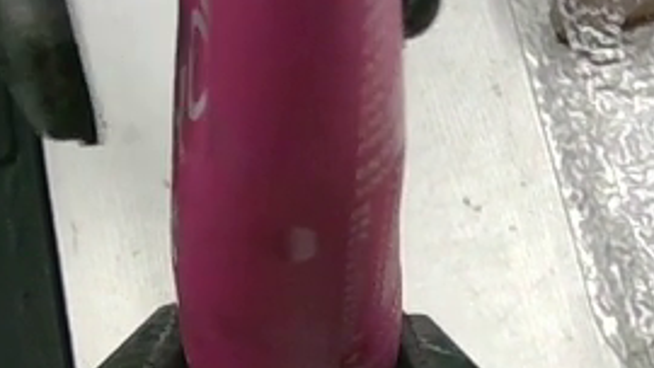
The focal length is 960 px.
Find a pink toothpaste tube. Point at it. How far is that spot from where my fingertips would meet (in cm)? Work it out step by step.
Where the fingertips would meet: at (291, 334), depth ≈ 14.9 cm
Pink toothpaste tube: at (291, 134), depth ≈ 9.3 cm
Forward = object depth - fingertip depth = 9.3 - 14.9 = -5.6 cm
Right of the fingertips ≈ 0.1 cm
Down from the fingertips ≈ -2.7 cm
Total distance = sqrt(forward^2 + right^2 + down^2) = sqrt((-5.6)^2 + 0.1^2 + (-2.7)^2) = 6.2 cm
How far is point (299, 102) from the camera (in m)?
0.090
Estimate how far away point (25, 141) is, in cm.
52.1
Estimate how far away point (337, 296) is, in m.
0.112
